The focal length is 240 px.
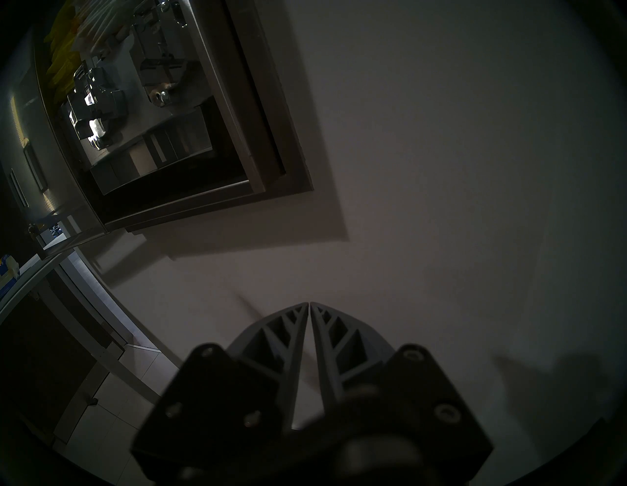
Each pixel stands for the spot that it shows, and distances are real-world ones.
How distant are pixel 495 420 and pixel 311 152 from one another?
672 millimetres

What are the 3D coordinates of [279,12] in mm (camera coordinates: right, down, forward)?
(-26, -198, 173)

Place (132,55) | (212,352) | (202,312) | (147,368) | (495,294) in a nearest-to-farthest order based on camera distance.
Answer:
(212,352) → (132,55) → (495,294) → (202,312) → (147,368)

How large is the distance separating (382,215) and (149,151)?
263 mm

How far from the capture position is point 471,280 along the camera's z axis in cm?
26.7

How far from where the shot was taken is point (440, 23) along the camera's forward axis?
150mm

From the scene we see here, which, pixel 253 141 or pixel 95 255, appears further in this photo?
pixel 95 255

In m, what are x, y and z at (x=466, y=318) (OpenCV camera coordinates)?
(0.214, 0.105, 0.300)

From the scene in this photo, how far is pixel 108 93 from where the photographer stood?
0.199 metres

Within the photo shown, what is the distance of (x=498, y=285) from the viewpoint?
261 millimetres

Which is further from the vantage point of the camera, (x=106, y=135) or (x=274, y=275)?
(x=274, y=275)

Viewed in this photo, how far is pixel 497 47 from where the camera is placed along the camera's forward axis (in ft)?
0.476

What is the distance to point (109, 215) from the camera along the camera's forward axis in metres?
0.299

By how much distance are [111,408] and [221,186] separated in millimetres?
1914

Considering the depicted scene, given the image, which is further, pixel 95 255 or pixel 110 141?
pixel 95 255

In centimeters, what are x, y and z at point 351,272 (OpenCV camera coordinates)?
(5.4, 4.0, 30.9)

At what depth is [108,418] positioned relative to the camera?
3.741 feet

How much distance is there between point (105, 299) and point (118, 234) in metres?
1.811

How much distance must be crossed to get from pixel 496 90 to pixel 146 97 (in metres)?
0.322

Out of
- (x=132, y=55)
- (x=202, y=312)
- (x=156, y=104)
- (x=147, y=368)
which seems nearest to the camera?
(x=132, y=55)

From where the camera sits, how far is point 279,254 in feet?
1.067

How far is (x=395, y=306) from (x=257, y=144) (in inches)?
10.55

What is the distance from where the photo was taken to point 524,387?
0.342 meters
